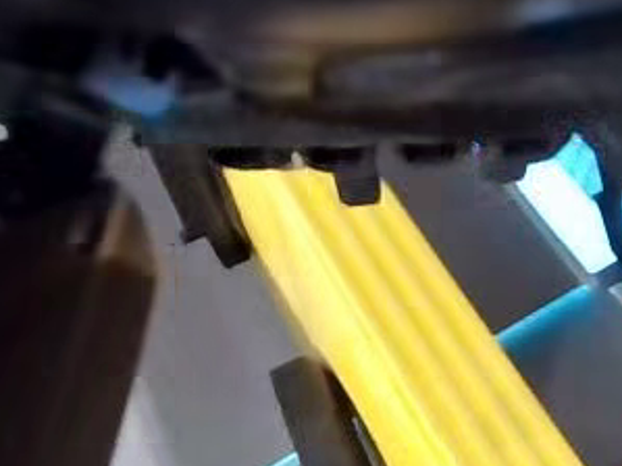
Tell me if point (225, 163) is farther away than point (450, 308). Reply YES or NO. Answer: NO.
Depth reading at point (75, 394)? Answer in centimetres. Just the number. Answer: 6.9
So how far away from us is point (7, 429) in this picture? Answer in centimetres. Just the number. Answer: 6.2
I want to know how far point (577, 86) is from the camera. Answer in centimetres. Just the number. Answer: 6.3
